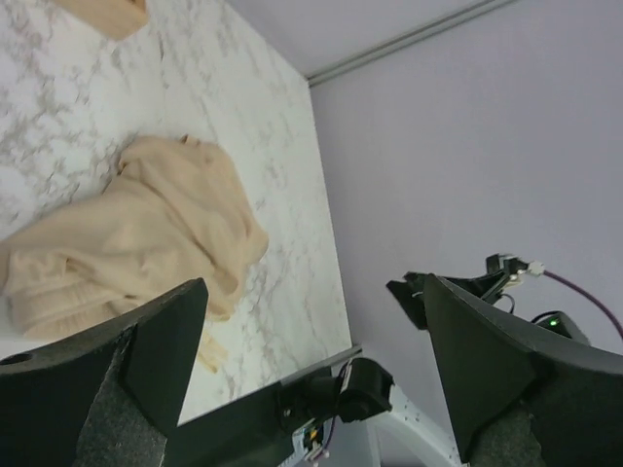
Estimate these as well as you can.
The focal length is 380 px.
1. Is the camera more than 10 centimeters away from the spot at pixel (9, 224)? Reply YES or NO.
YES
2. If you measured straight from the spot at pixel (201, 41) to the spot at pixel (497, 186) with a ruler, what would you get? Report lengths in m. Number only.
0.666
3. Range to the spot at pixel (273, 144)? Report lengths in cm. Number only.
76.8
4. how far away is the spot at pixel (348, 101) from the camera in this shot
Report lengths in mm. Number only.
1022
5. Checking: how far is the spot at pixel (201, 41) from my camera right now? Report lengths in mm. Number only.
623
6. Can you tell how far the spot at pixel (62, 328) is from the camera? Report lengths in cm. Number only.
30.9
